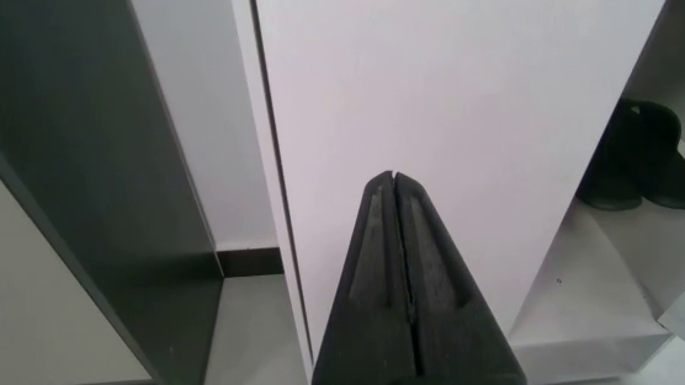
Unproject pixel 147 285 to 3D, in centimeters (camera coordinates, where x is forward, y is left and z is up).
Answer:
(48.7, 23.3, -11.3)

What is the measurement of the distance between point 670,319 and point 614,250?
0.438 feet

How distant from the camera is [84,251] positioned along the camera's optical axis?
0.38 metres

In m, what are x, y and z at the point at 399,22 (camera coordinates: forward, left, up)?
(0.250, -0.036, 0.106)

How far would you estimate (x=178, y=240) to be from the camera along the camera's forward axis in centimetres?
58.7

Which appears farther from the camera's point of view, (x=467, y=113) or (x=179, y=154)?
(x=179, y=154)

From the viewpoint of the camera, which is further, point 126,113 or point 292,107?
point 126,113

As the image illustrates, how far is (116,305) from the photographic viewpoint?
42.0 cm

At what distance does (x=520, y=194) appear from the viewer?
0.35 meters

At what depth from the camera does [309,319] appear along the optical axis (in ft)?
1.45

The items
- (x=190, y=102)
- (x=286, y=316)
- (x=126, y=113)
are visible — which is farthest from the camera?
(x=286, y=316)

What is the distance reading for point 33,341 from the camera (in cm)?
43.2

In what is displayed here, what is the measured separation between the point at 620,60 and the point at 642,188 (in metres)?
0.21

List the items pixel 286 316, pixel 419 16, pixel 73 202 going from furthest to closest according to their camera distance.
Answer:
pixel 286 316, pixel 73 202, pixel 419 16

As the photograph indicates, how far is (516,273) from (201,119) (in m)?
0.47

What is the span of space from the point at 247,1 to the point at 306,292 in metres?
0.28

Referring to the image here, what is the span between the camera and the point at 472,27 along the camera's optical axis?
0.25m

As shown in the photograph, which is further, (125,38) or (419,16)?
(125,38)

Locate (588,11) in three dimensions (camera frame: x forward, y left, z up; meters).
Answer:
(0.252, -0.159, 0.117)

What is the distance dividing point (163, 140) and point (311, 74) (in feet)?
1.20

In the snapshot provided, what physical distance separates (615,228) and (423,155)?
0.50m

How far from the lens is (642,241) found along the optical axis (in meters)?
0.57

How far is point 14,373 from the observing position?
46.7 cm
